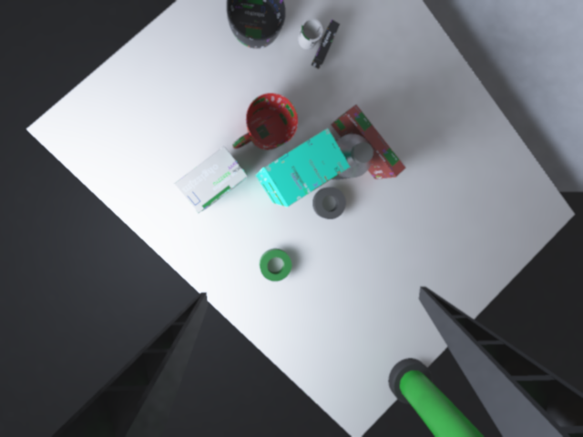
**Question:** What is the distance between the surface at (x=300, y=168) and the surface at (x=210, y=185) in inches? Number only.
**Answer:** 5.2

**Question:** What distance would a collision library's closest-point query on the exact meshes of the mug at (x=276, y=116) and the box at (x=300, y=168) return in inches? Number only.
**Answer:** 0.7

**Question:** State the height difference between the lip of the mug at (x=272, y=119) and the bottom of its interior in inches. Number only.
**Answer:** 3.0

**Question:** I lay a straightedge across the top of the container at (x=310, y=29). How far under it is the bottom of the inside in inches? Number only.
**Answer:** 1.2

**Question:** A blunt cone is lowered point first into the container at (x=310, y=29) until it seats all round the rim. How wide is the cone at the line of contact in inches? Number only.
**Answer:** 1.3

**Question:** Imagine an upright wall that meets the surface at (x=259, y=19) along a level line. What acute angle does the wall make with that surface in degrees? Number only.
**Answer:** 90

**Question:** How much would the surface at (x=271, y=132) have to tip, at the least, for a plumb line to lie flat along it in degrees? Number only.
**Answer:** 90

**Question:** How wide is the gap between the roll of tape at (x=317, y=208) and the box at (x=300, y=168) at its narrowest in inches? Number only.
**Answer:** 1.0

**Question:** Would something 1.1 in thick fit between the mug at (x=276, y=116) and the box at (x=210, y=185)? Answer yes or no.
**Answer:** No

